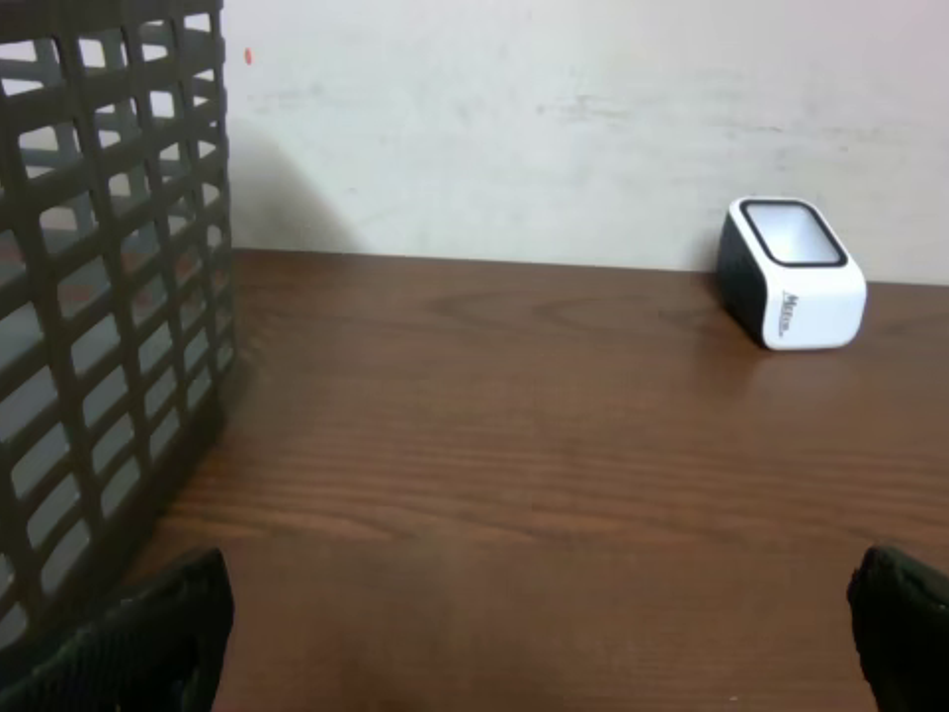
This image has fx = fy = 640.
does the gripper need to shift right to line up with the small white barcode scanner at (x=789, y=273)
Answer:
Yes.
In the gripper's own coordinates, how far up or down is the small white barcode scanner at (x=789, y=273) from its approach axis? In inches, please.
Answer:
It's 3.2 in down in the gripper's frame.
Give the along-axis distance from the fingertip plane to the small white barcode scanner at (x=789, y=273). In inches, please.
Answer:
Around 15.2 in forward.
